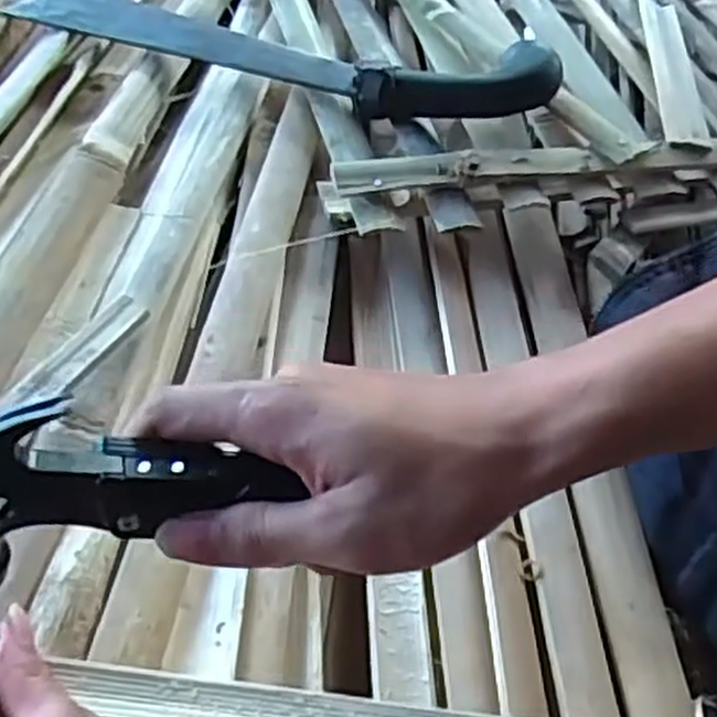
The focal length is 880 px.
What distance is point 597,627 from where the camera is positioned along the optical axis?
1.368 feet

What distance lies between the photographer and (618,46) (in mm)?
684

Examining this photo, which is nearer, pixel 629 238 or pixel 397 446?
pixel 397 446

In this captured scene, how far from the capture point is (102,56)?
602 millimetres

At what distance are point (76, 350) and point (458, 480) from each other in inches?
8.48

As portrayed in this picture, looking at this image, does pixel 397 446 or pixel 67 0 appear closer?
pixel 397 446

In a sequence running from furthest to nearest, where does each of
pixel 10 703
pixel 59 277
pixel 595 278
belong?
pixel 595 278
pixel 59 277
pixel 10 703

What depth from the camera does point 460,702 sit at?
0.38 meters

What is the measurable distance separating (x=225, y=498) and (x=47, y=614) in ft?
0.37

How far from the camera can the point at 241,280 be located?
46.8 centimetres

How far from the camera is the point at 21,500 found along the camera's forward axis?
27.6 cm

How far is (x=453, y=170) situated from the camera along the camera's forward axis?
52.8 cm

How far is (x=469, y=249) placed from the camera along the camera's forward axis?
21.58 inches

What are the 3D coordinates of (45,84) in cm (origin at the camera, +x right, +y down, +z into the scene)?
(-20.2, -17.8, 56.4)

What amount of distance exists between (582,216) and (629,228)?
33 mm

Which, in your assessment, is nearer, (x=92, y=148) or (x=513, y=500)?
(x=513, y=500)

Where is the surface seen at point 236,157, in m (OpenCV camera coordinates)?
(-0.076, -0.126, 0.543)

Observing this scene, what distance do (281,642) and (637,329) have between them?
0.19m

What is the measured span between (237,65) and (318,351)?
0.711 feet

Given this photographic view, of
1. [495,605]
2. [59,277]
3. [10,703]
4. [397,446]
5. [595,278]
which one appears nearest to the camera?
[397,446]

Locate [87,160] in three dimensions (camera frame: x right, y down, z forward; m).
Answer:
(-0.155, -0.115, 0.503)

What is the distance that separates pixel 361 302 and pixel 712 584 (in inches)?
9.50

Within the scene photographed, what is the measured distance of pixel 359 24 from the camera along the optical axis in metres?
0.62
